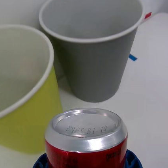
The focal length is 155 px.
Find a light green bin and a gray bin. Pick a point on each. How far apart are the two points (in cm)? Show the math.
Light green bin: at (22, 92), depth: about 39.9 cm
Gray bin: at (93, 43), depth: about 25.7 cm
Difference across the image: about 19.5 cm
Depth difference = 39.9 - 25.7 = 14.2 cm
Straight-line distance = sqrt(difference across the image^2 + depth difference^2) = sqrt(19.5^2 + 14.2^2) = 24.1 cm
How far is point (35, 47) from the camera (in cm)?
29.4
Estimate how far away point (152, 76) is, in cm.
47.6
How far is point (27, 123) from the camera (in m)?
0.241
